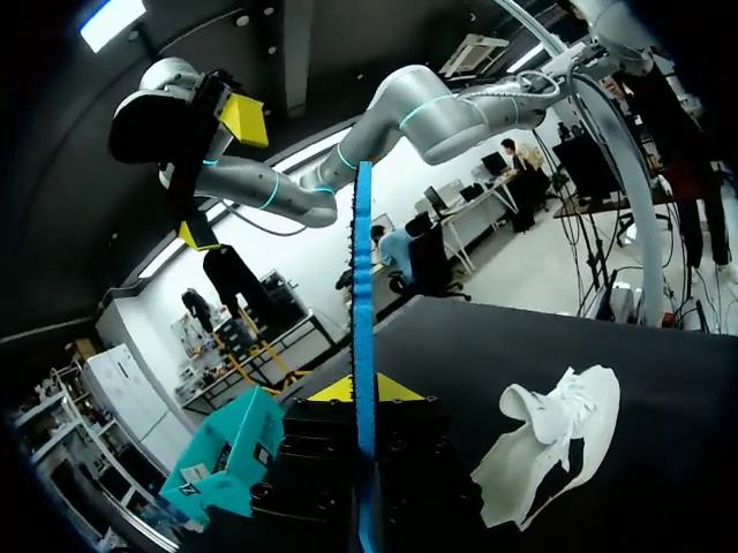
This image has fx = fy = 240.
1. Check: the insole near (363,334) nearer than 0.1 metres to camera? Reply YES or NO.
YES
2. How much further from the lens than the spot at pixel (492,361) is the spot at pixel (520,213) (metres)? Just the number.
2.51
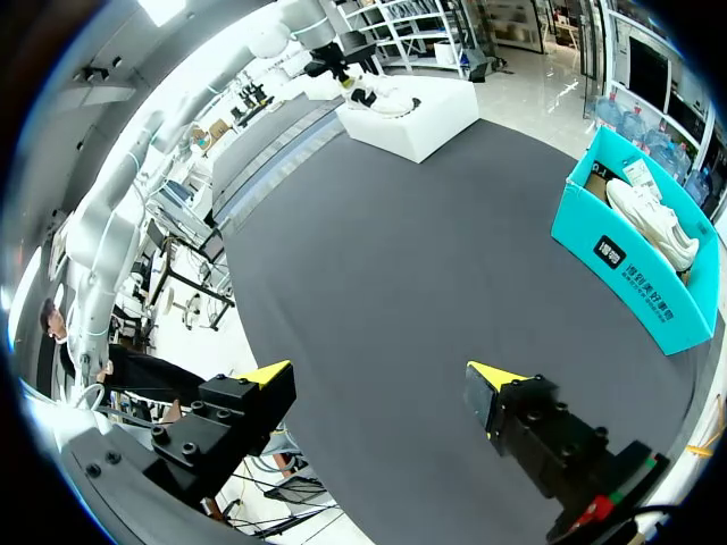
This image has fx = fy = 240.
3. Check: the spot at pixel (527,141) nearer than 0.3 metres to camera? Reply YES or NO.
NO
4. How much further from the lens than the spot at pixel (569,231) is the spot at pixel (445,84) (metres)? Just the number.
0.19
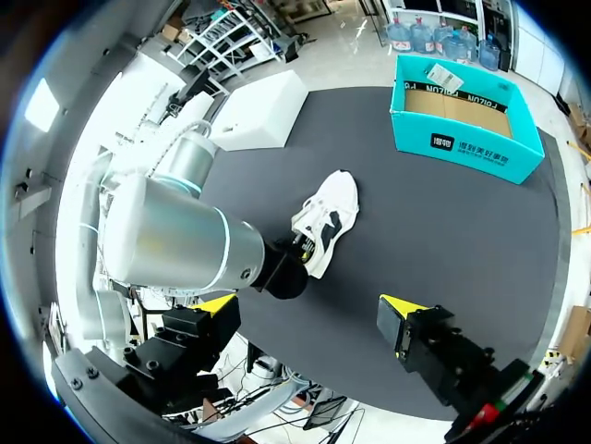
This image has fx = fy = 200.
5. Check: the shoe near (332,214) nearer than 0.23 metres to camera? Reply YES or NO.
NO
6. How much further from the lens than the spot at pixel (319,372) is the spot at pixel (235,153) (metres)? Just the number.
0.37
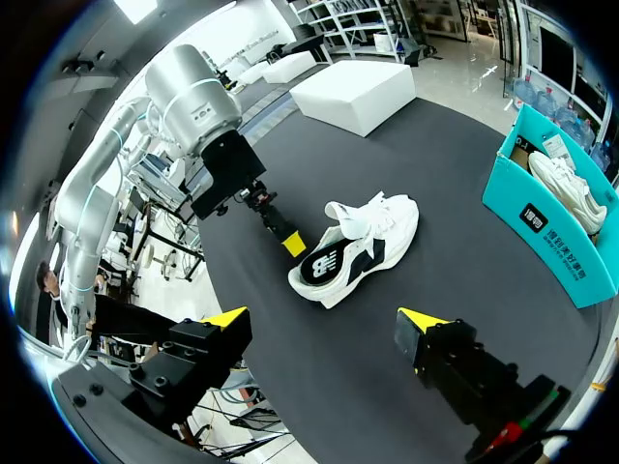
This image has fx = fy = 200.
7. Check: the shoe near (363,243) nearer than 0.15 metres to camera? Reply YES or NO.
NO
